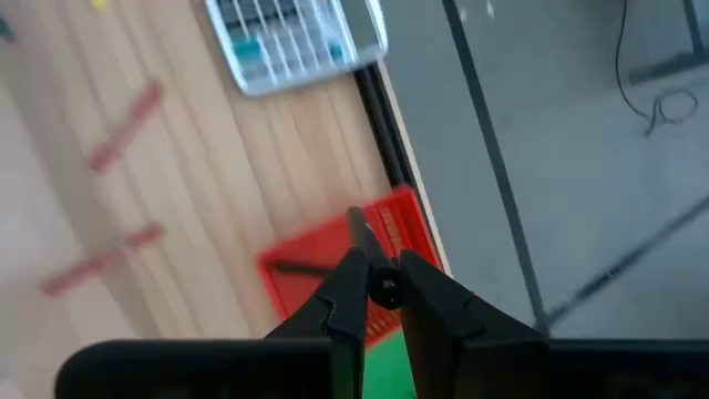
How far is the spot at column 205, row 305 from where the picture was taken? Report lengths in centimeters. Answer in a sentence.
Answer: It's 30.5 cm away.
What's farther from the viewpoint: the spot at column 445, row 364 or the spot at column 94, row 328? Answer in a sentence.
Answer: The spot at column 94, row 328 is further away.
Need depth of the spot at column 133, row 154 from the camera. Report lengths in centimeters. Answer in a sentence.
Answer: It's 28.5 cm away.
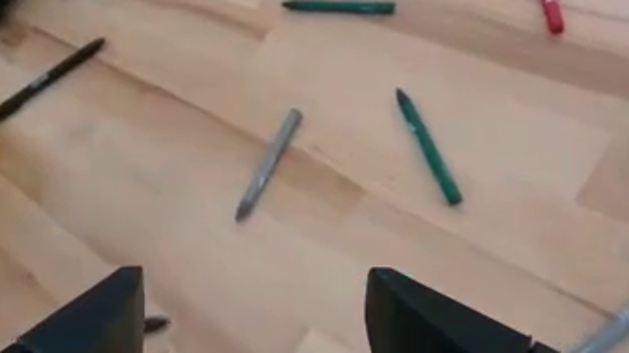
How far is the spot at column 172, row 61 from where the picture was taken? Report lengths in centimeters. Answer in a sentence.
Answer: It's 48.9 cm away.
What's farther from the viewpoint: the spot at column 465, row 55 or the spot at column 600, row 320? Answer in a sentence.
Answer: The spot at column 465, row 55 is further away.
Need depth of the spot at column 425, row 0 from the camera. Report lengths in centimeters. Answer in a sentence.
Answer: It's 43.6 cm away.
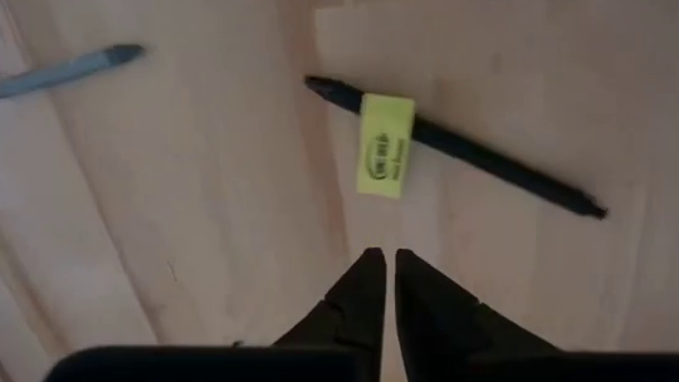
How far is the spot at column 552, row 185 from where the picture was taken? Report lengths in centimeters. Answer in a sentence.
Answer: It's 18.0 cm away.
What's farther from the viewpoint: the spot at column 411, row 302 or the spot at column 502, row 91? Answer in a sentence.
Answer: The spot at column 502, row 91 is further away.
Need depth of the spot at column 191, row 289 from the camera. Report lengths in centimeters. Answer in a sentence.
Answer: It's 24.7 cm away.
